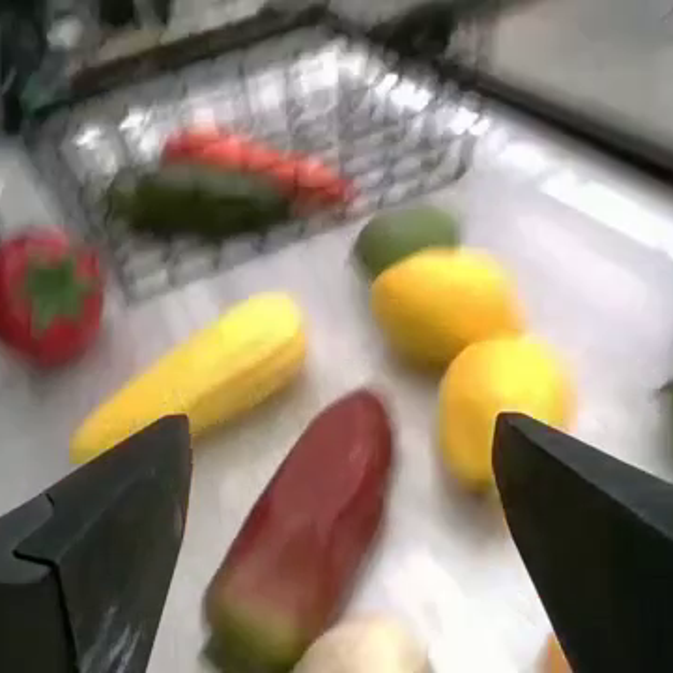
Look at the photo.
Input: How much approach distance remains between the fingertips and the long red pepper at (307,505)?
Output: 8.7 centimeters
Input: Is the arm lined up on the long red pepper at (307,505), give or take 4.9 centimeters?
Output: No
